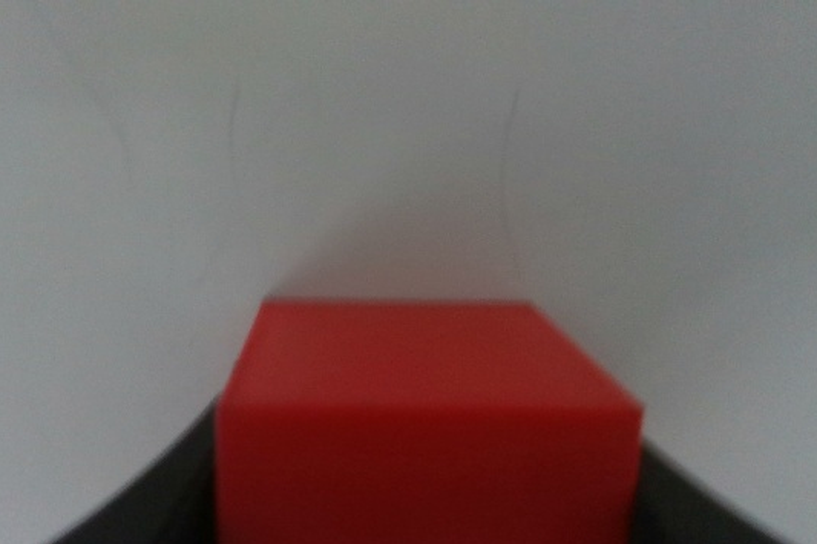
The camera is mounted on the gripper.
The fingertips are 2.1 centimetres off the tabletop.
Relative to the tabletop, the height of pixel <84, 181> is 0.0 centimetres.
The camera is 12.9 centimetres above the tabletop.
